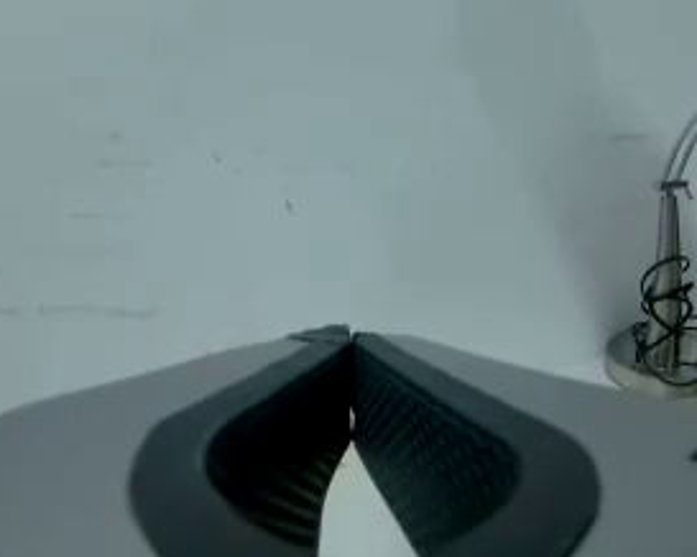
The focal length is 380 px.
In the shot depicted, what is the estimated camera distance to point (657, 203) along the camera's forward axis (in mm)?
465

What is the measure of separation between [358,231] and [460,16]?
28.8 centimetres

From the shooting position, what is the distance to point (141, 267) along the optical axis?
0.42 m

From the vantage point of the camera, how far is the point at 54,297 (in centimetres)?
41.7

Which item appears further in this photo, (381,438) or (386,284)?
(386,284)

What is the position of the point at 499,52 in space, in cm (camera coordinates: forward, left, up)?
(39.0, -18.8, 26.3)

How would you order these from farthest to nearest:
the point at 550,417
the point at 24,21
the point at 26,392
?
the point at 26,392 > the point at 24,21 > the point at 550,417

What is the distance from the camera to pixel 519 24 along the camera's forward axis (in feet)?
1.26

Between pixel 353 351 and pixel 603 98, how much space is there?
0.52 meters

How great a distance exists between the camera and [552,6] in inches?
14.95

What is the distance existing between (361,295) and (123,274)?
10.74 inches

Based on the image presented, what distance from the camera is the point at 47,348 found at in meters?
0.43

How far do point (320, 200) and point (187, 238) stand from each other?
0.15m

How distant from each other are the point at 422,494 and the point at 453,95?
1.357 ft

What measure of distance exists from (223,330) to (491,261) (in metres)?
0.32

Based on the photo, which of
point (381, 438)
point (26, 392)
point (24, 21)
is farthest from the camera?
point (26, 392)

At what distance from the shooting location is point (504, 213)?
0.44 metres

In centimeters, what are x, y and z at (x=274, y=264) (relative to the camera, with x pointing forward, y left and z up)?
(43.1, 8.2, 1.4)

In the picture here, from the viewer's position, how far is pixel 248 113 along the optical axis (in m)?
0.38

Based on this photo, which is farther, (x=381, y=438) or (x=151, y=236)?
(x=151, y=236)

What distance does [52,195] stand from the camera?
1.260 feet

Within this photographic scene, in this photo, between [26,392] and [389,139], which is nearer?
[389,139]

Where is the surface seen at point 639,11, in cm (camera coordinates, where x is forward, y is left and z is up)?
(39.1, -44.3, 35.8)
